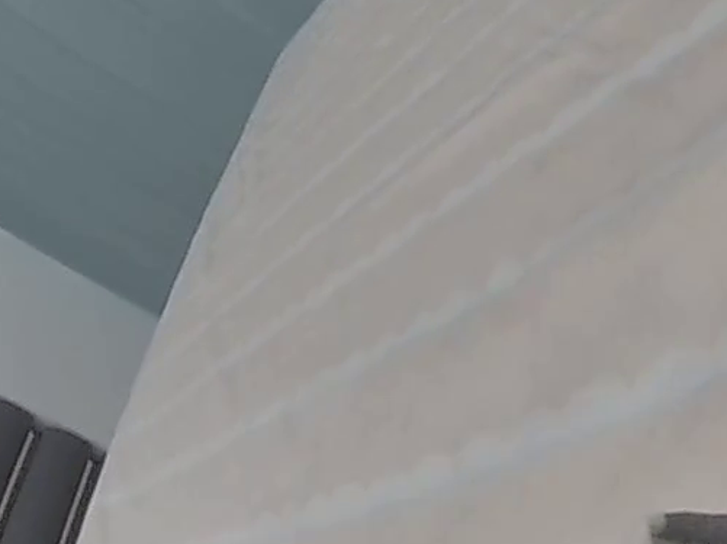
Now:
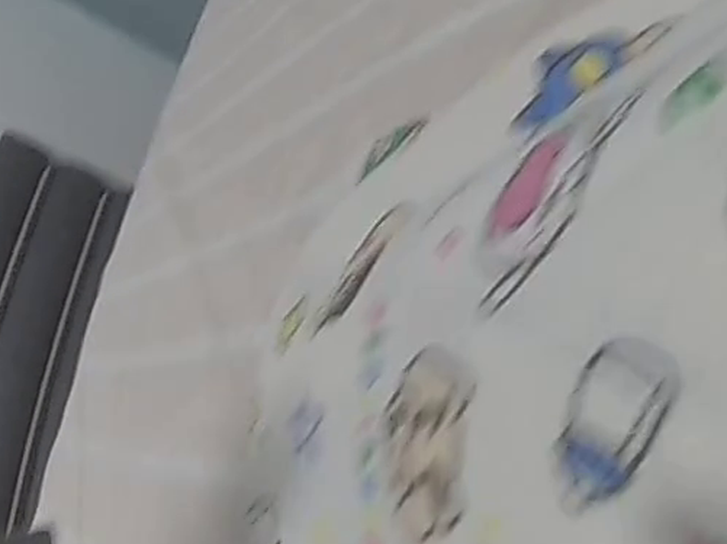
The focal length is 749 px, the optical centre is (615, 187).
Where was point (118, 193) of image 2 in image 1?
[105, 460]
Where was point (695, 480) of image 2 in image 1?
out of view
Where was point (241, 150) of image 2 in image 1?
out of view
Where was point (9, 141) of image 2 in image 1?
out of view
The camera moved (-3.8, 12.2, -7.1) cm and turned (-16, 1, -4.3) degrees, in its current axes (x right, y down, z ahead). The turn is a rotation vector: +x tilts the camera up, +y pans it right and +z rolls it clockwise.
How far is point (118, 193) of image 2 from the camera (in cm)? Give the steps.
Same point in image 1: (105, 460)
Lens distortion: too large to triangulate
Depth by eye: about 199.0 cm
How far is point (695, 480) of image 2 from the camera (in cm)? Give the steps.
Same point in image 1: out of view, so can't triangulate
Depth by eye: about 13.1 cm
